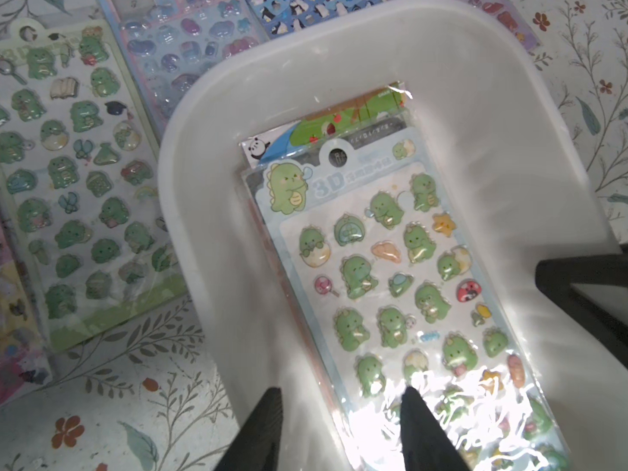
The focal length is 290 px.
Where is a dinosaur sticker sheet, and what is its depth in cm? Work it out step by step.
Pixel: (378, 257)
Edges: (322, 361), (491, 286)
Size in pixels = sqrt((491 - 322)^2 + (361 - 286)^2) = 185 px
Actual size: about 9.6 cm
Depth = focal length * actual size / size in pixels = 290 * 9.6 / 185 = 15.0 cm
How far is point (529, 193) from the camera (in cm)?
13.7
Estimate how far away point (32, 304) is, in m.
0.172
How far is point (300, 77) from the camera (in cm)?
13.1
